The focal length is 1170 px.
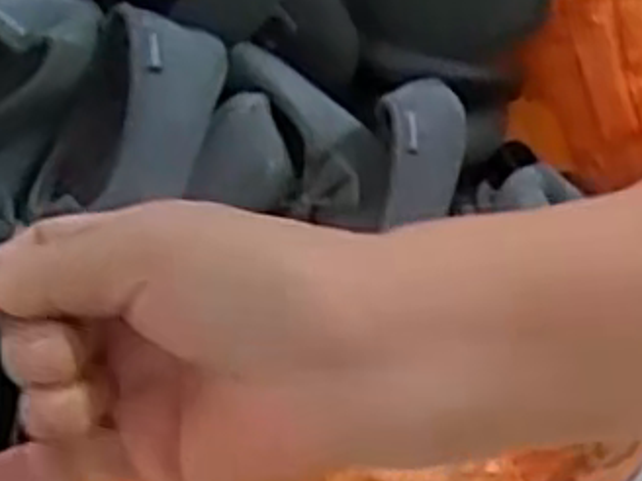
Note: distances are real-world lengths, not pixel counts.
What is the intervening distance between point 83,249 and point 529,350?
0.398ft

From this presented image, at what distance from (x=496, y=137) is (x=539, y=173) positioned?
0.481 ft

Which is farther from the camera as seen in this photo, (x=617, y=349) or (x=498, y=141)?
(x=498, y=141)

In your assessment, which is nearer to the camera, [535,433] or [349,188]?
[535,433]

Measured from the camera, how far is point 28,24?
0.727 m

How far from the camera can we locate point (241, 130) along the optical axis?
2.525 ft

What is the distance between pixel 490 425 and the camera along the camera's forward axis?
31.2 cm

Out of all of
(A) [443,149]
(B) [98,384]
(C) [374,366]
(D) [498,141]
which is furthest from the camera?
(D) [498,141]

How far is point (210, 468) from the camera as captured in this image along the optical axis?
0.320 meters

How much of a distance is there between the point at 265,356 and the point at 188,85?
48.0 cm

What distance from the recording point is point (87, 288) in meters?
0.307

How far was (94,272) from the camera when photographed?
1.008 feet

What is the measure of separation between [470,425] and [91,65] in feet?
1.571

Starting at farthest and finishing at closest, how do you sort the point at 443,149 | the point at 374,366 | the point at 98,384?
the point at 443,149 → the point at 98,384 → the point at 374,366

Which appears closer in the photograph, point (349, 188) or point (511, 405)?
point (511, 405)

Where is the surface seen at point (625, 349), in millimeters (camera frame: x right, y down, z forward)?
(81, 29, 317)

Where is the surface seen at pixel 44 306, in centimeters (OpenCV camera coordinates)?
(-7.5, 1.8, 31.6)

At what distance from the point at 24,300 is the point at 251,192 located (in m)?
0.466

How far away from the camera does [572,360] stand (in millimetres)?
312

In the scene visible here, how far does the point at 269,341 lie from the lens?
11.58 inches

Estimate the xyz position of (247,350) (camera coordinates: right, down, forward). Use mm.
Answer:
(-19, 28, 296)

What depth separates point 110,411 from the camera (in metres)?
0.344

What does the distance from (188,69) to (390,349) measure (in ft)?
1.601
